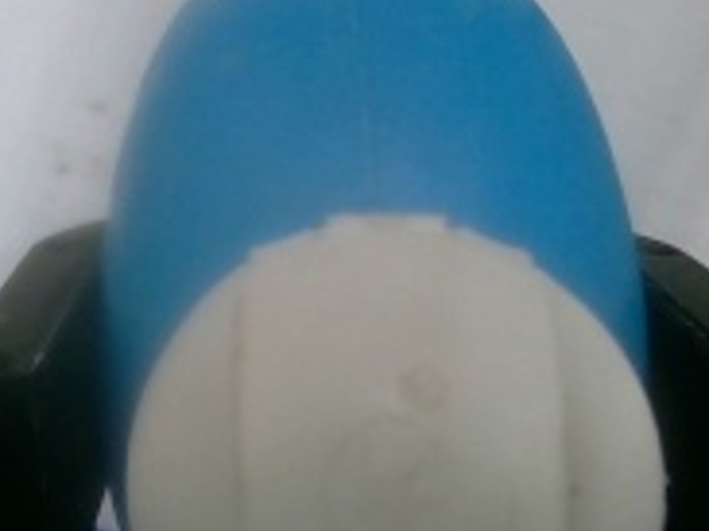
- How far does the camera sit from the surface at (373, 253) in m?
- 0.067 m
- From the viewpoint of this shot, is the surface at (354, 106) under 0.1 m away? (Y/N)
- Y
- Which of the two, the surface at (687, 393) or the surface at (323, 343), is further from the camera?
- the surface at (687, 393)
